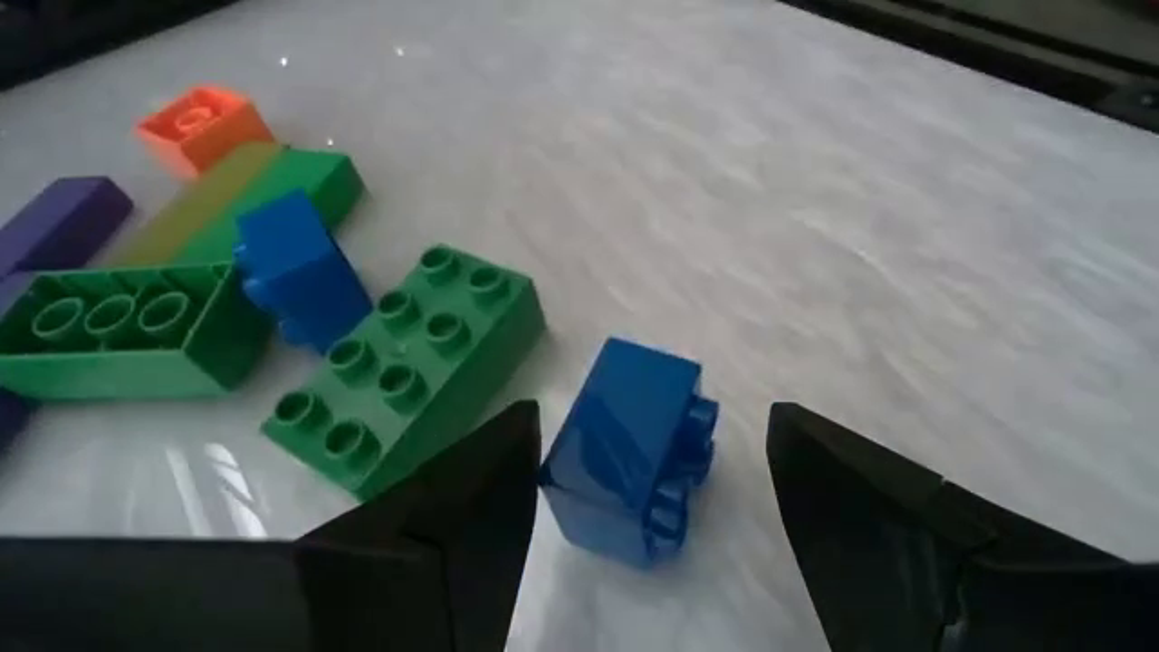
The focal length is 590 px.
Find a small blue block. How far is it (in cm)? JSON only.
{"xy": [625, 455], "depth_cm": 10.3}
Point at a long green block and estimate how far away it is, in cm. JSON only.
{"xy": [402, 368], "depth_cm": 13.1}
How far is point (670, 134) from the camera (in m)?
0.209
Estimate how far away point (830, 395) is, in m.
0.138
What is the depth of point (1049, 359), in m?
0.136
